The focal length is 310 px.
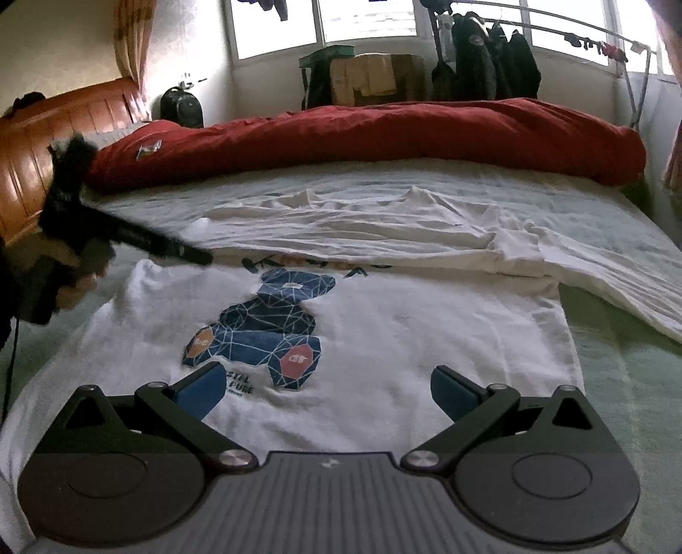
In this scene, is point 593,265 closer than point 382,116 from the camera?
Yes

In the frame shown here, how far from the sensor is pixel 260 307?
23.4 cm

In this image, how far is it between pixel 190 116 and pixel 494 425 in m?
2.126

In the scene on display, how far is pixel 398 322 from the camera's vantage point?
0.674 ft

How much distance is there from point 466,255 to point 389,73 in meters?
1.646

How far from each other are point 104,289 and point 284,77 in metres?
2.404

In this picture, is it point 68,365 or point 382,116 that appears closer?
point 68,365

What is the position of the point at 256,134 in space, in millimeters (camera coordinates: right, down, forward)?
(-174, -371, 669)

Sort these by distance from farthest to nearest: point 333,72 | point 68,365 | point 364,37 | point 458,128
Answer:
1. point 364,37
2. point 333,72
3. point 458,128
4. point 68,365

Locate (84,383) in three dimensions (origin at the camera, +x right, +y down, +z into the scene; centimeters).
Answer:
(-19.3, 7.2, 18.6)

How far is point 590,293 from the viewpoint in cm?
20.2

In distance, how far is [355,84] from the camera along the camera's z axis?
1476 mm

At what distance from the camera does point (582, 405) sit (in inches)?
2.47

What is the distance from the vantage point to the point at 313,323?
8.42 inches

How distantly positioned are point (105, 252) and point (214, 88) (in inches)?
94.92

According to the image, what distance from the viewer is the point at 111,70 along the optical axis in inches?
42.43

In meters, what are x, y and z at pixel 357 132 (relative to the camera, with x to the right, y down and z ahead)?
(0.056, -0.327, 0.594)

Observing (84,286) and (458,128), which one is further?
(458,128)

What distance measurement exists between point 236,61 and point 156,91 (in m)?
0.954

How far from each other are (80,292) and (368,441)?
0.281 meters

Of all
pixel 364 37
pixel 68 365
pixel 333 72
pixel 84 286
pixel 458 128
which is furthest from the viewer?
pixel 364 37

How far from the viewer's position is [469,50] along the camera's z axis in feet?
3.264

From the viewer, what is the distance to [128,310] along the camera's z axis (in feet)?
0.856
